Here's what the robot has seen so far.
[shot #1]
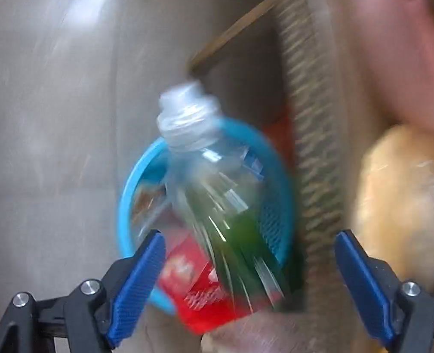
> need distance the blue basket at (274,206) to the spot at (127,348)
43.5 cm.
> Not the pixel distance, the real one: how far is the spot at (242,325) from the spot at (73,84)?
58.0 cm.
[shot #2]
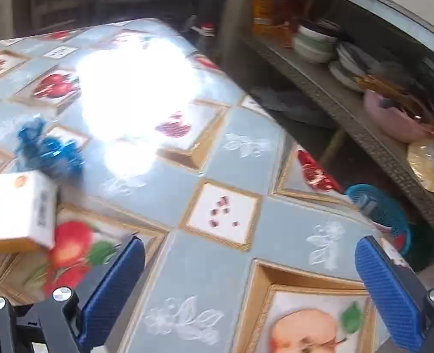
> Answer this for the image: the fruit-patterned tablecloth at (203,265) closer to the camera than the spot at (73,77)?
Yes.
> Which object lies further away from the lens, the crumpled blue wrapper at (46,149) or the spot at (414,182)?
The spot at (414,182).
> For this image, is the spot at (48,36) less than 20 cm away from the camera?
No.
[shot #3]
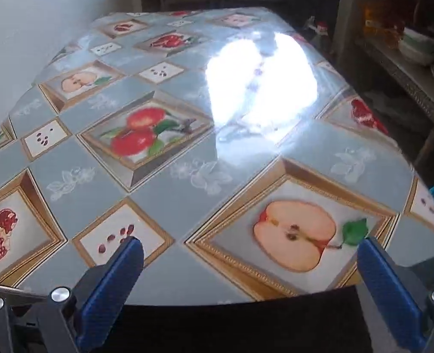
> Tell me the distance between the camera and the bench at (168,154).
27.0 cm.
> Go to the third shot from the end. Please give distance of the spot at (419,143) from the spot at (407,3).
13.8 cm.
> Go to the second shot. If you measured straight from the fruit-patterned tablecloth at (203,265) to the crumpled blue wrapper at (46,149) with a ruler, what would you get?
18.7 cm.
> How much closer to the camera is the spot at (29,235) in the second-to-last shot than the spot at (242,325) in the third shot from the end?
32.4 cm.
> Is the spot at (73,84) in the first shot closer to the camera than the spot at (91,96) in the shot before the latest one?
No.
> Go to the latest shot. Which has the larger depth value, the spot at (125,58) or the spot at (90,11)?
The spot at (90,11).
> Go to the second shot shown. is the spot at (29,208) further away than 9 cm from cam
Yes.
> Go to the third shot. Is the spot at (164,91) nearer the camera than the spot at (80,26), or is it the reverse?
The spot at (164,91).
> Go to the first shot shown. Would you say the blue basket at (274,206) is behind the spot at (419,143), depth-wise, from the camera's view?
Yes.
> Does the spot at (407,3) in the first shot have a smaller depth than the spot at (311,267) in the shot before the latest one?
Yes.
